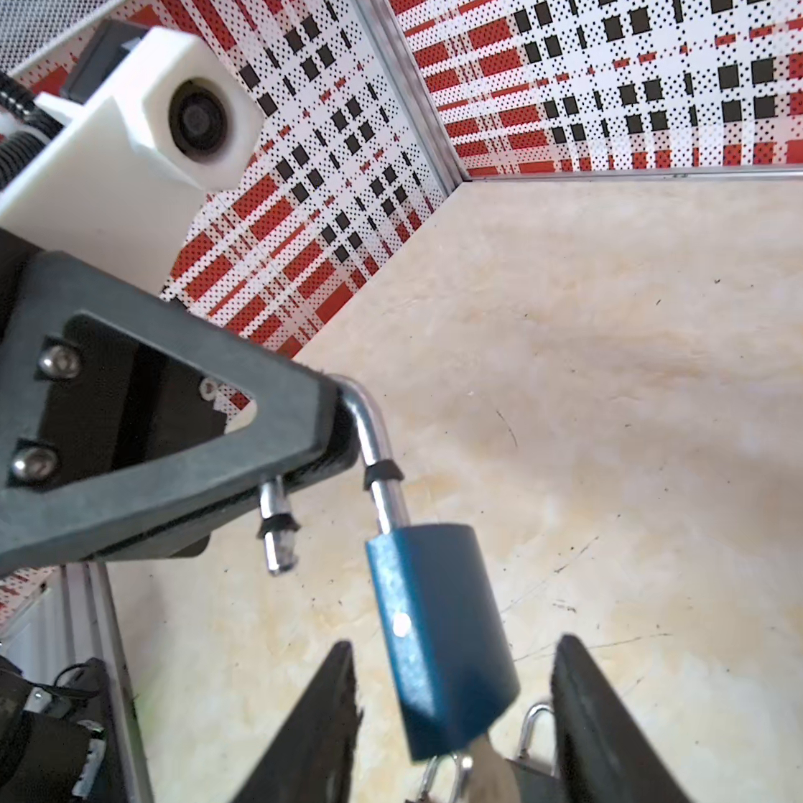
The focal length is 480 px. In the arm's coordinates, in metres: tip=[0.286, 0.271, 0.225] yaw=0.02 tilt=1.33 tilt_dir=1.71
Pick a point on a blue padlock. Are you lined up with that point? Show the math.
Blue padlock: pixel (437, 605)
Going straight down, the gripper lands at: (443, 672)
Offset right in the picture ≈ 0.009 m
Offset up in the picture ≈ 0.002 m
Picture right, in the arm's axes = (cos(yaw), sin(yaw)) = (cos(0.02), sin(0.02)) = (1.000, 0.020)
Picture up, in the arm's axes = (-sin(yaw), cos(yaw)) = (-0.020, 1.000)
Move = offset right · picture right + offset up · picture up = 0.009 · (1.000, 0.020) + 0.002 · (-0.020, 1.000) = (0.009, 0.002) m
Goal = tip + move = (0.286, 0.271) + (0.009, 0.002) = (0.295, 0.273) m
Length of the move = √(0.009² + 0.002²) = 0.009 m
Lined up (within 0.02 m)? 0.009 < 0.02, so yes
